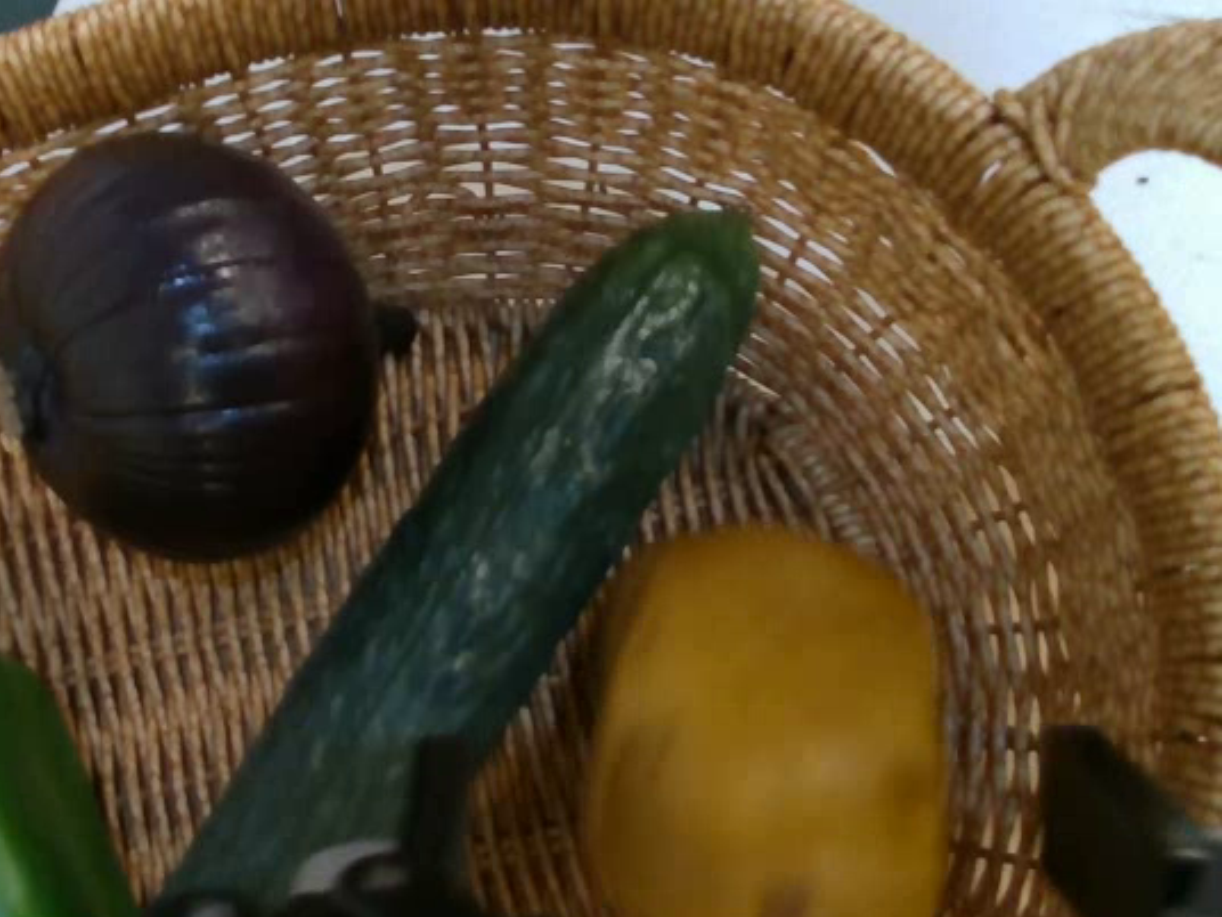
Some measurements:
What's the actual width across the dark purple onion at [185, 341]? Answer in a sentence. The breadth of the dark purple onion at [185, 341] is about 3.0 in.
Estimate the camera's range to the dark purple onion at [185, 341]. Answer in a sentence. The depth of the dark purple onion at [185, 341] is 9.4 in.
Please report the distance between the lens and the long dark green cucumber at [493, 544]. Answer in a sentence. Relative to the camera, the long dark green cucumber at [493, 544] sits at a depth of 9.9 in.
